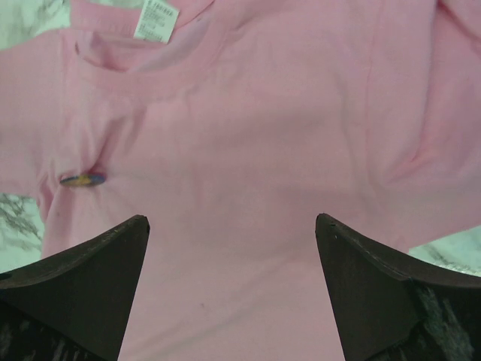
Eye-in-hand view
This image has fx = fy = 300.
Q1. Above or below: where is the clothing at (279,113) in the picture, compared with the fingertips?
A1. above

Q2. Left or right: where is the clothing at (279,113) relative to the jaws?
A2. right

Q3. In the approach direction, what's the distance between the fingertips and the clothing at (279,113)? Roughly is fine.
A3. 0.13 metres

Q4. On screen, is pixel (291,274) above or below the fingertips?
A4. below

